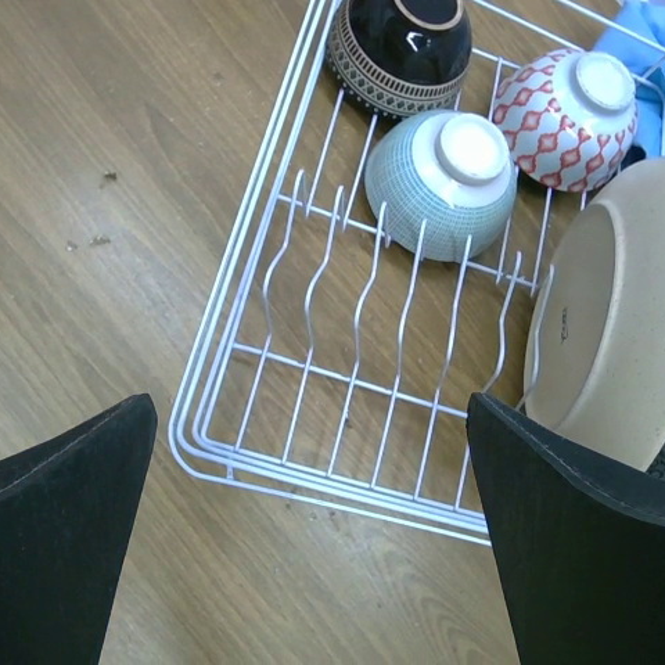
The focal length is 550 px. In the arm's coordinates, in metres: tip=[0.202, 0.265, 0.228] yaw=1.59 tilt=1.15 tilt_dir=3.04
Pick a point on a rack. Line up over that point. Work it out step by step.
Rack: pixel (322, 387)
Spot straight below the gripper: (238, 449)
Error right in the picture ≈ 0.055 m
Error up in the picture ≈ 0.042 m
Picture right, in the arm's axes = (cos(yaw), sin(yaw)) = (cos(1.59), sin(1.59)) = (-0.019, 1.000)
Picture up, in the arm's axes = (-sin(yaw), cos(yaw)) = (-1.000, -0.019)
Move = error right · picture right + error up · picture up = 0.055 · (-0.019, 1.000) + 0.042 · (-1.000, -0.019) = (-0.043, 0.054) m
Target = tip + move = (0.202, 0.265) + (-0.043, 0.054) = (0.159, 0.319) m
Distance to move = √((-0.043)² + 0.054²) = 0.069 m
Lined up to begin with (within 0.02 m)? 0.069 ≥ 0.02, so no
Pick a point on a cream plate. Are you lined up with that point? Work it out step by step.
Cream plate: pixel (629, 301)
Spot straight below the gripper: (238, 449)
Error right in the picture ≈ 0.155 m
Error up in the picture ≈ 0.056 m
Picture right, in the arm's axes = (cos(yaw), sin(yaw)) = (cos(1.59), sin(1.59)) = (-0.019, 1.000)
Picture up, in the arm's axes = (-sin(yaw), cos(yaw)) = (-1.000, -0.019)
Move = error right · picture right + error up · picture up = 0.155 · (-0.019, 1.000) + 0.056 · (-1.000, -0.019) = (-0.059, 0.154) m
Target = tip + move = (0.202, 0.265) + (-0.059, 0.154) = (0.143, 0.419) m
Distance to move = √((-0.059)² + 0.154²) = 0.165 m
Lined up (within 0.02 m)? 0.165 ≥ 0.02, so no
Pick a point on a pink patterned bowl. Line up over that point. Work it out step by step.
Pink patterned bowl: pixel (565, 111)
Spot straight below the gripper: (238, 449)
Error right in the picture ≈ 0.218 m
Error up in the picture ≈ 0.235 m
Picture right, in the arm's axes = (cos(yaw), sin(yaw)) = (cos(1.59), sin(1.59)) = (-0.019, 1.000)
Picture up, in the arm's axes = (-sin(yaw), cos(yaw)) = (-1.000, -0.019)
Move = error right · picture right + error up · picture up = 0.218 · (-0.019, 1.000) + 0.235 · (-1.000, -0.019) = (-0.239, 0.214) m
Target = tip + move = (0.202, 0.265) + (-0.239, 0.214) = (-0.037, 0.479) m
Distance to move = √((-0.239)² + 0.214²) = 0.321 m
Lined up to begin with (within 0.02 m)? 0.321 ≥ 0.02, so no
